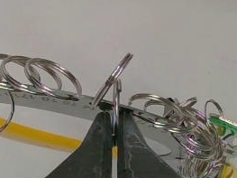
Prompt: need distance the spot at pixel (x=5, y=33) to the spot at pixel (x=174, y=3)
Report lengths in centimetres. Just the number.
Response: 19.8

Prompt: Is the spot at pixel (x=60, y=5) or is the spot at pixel (x=83, y=90) the farther one from the camera?
Response: spot at pixel (x=60, y=5)

Prompt: Estimate how far the spot at pixel (x=118, y=62) lies from the spot at pixel (x=114, y=25) in the physical scene. Report lengths in centimetres. Just the number.
Response: 4.7

Prompt: How much is the distance from the spot at pixel (x=83, y=90) to the spot at pixel (x=60, y=5)? Report lengths in centimetres. Just the number.
Response: 12.2

